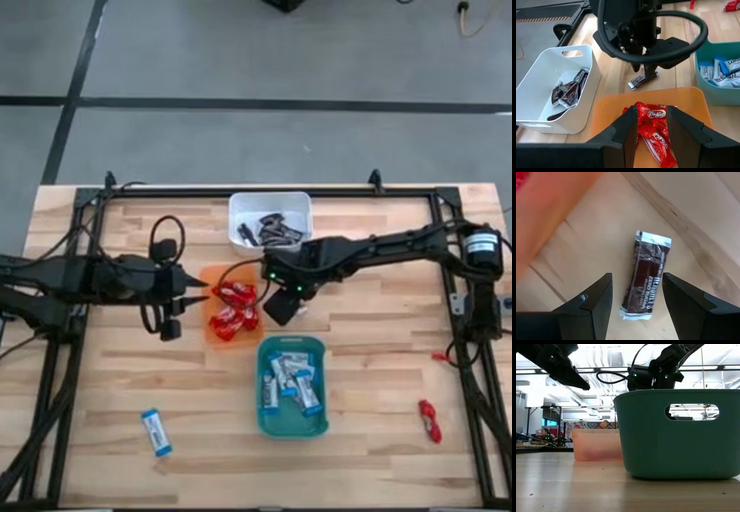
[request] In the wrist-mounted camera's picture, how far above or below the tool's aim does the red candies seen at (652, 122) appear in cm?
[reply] Estimate: 10.2 cm down.
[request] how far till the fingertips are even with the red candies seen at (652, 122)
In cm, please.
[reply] About 14.0 cm.
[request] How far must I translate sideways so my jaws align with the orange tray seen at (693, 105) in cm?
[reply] Close to 9.1 cm right.
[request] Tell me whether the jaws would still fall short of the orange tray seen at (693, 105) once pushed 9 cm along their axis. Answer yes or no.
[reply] yes
